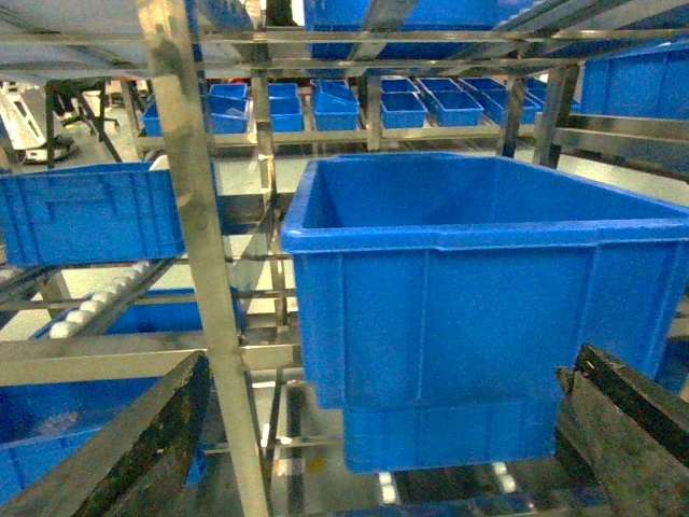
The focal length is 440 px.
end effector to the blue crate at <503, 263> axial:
22.0 cm
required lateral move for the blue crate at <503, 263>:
Right
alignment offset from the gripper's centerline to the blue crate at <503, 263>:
Right by 10.8 cm, then down by 9.8 cm
